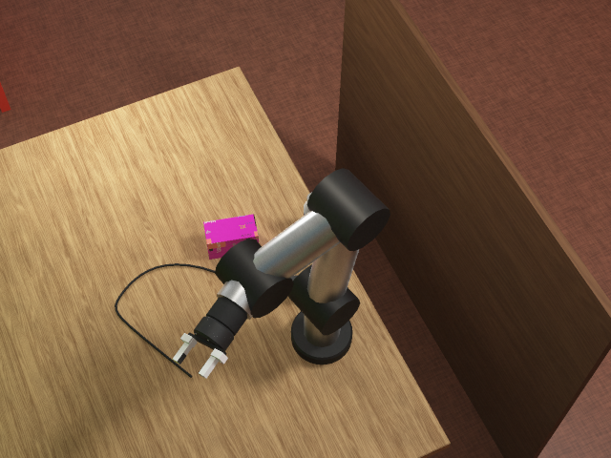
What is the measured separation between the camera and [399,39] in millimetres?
2376

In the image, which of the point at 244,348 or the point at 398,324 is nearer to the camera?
the point at 244,348

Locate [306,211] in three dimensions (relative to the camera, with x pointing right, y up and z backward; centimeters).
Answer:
(0.3, 4.1, -227.3)

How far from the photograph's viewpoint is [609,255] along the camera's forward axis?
3.15m

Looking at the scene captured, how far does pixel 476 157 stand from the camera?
2.21 m

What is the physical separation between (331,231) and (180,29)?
206.4 centimetres

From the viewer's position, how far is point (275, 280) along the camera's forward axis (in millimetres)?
1837

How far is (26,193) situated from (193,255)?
1.513ft

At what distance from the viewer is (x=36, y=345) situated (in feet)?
7.22

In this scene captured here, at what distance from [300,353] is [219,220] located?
374 millimetres

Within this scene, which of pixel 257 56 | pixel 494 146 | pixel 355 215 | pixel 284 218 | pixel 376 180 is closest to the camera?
pixel 355 215

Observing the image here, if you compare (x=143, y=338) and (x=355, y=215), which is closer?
(x=355, y=215)

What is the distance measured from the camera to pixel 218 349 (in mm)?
1818

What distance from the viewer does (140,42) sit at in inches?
141.91

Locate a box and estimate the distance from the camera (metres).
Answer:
(228, 234), 2.270 metres

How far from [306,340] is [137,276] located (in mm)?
437

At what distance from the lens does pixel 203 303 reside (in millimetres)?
2258

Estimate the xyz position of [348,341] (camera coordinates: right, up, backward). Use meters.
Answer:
(0.097, -0.252, -2.173)
